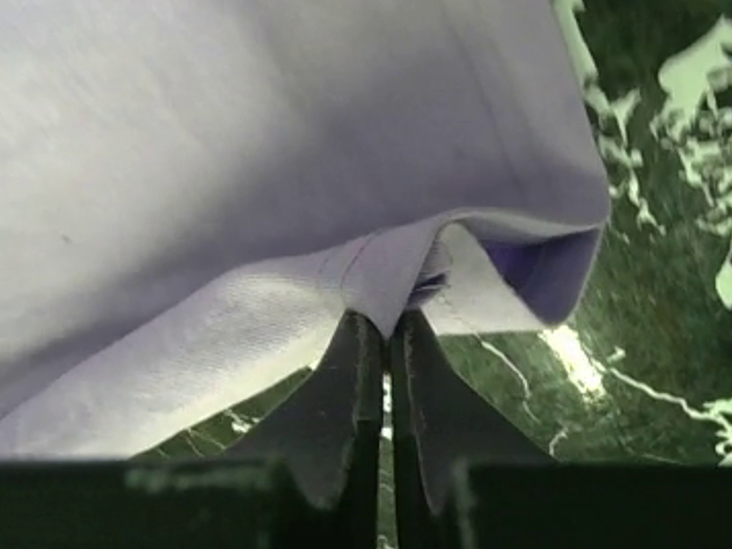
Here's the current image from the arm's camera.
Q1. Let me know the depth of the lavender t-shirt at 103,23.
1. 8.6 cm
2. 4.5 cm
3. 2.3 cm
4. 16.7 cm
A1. 4.

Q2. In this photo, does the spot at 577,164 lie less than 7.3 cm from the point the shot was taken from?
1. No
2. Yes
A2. 1.

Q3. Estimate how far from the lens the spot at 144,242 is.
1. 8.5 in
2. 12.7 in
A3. 1.

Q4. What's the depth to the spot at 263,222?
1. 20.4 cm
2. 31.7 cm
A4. 1.

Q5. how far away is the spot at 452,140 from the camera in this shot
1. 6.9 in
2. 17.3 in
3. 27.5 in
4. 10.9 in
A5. 1.

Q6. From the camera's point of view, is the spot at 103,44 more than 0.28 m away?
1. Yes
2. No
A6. 2.

